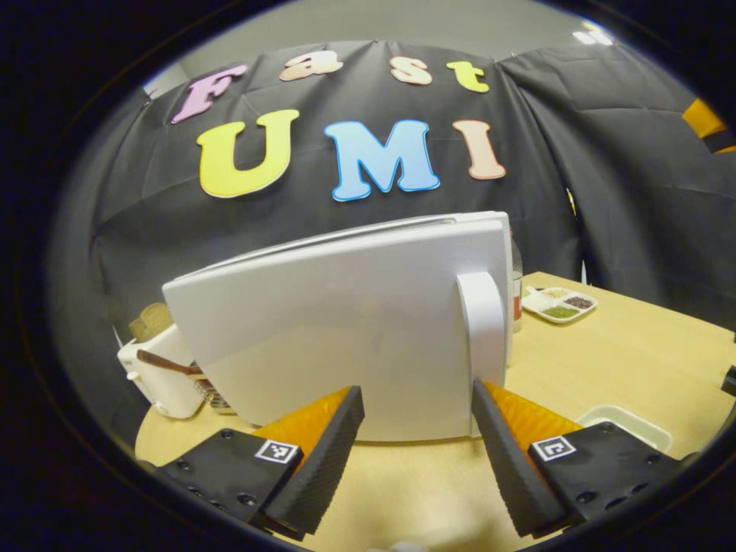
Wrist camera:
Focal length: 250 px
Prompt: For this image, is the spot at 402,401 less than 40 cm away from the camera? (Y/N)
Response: Y.

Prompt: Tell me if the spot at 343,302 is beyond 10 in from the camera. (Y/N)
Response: N.

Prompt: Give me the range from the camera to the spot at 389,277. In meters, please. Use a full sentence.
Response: Along the camera's viewing axis, the spot at 389,277 is 0.153 m out.

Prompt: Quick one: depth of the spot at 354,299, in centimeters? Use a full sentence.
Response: The spot at 354,299 has a depth from the camera of 16.1 cm.

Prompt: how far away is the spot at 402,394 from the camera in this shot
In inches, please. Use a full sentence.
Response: The depth of the spot at 402,394 is 7.1 in.

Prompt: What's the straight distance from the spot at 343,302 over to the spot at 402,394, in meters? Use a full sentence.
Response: The 3D distance between the spot at 343,302 and the spot at 402,394 comes to 0.101 m.

